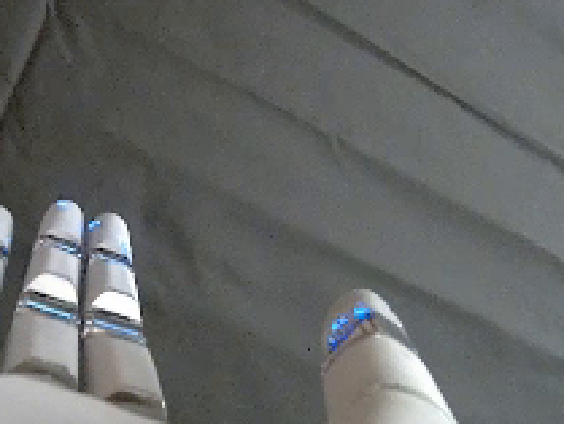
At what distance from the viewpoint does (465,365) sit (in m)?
0.655

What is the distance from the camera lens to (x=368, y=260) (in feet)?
2.002

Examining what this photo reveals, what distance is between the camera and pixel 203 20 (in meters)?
0.539

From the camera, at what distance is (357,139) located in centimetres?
60.0

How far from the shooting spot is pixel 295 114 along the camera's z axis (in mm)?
576

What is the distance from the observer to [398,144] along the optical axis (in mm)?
616

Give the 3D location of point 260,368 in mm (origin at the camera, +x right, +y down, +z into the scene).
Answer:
(-24, 136, 573)

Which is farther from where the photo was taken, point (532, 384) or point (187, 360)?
point (532, 384)

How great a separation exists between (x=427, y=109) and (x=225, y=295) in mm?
254

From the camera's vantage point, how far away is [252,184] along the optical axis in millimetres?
562

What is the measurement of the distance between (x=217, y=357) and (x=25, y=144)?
0.248m

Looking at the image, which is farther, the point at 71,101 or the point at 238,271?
the point at 238,271

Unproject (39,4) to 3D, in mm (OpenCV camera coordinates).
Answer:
(-205, -163, 482)

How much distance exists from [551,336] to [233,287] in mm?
339

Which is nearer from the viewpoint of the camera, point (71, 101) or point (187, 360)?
point (71, 101)

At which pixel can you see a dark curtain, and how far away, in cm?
(398,49), 61.2 cm

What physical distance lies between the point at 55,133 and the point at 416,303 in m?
0.376

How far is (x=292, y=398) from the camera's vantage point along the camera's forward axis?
586 millimetres
